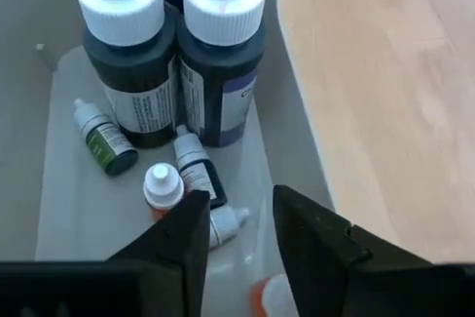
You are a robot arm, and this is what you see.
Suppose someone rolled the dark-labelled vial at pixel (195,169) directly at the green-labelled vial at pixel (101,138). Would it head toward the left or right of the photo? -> Left.
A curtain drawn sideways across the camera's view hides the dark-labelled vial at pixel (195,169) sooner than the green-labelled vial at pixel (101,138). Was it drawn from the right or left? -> Right.
